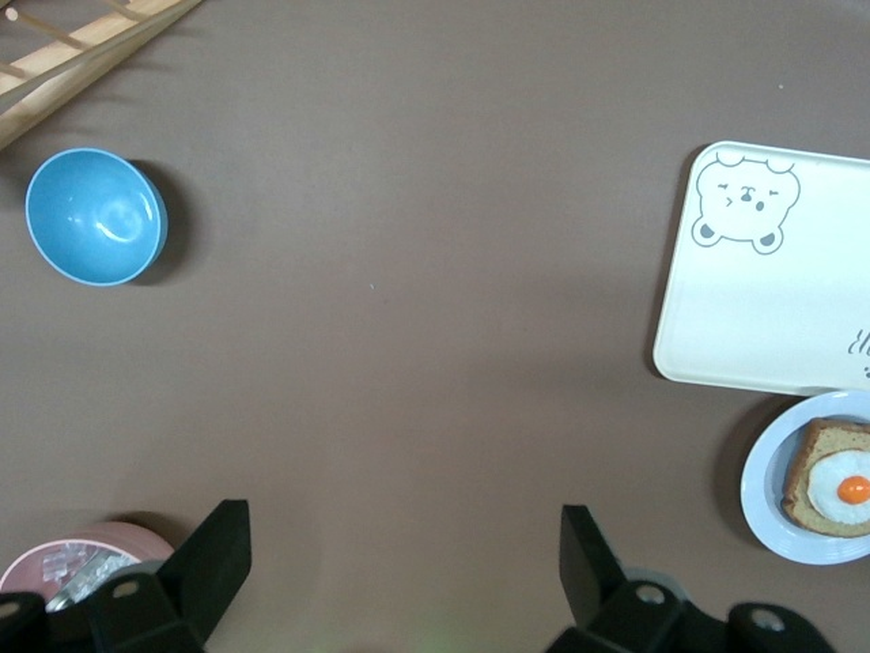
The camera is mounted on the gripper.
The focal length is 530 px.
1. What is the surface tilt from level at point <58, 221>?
about 45°
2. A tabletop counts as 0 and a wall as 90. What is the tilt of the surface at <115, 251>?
about 20°
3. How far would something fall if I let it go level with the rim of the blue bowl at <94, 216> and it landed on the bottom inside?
about 38 mm
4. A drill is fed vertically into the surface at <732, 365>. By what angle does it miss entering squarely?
about 1°
